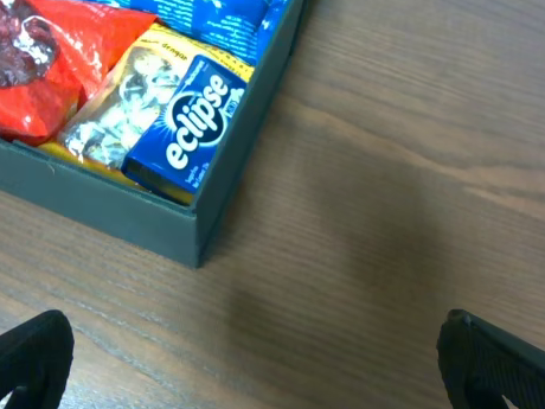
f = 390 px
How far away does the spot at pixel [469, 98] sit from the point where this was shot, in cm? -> 30.3 centimeters.
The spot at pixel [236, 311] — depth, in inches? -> 8.1 inches.
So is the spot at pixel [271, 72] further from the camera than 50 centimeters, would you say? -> No.
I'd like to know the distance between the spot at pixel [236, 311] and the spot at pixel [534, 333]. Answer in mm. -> 175 millimeters.
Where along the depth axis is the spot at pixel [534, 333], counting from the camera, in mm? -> 232 millimeters.
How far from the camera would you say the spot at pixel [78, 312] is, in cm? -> 19.2 centimeters.
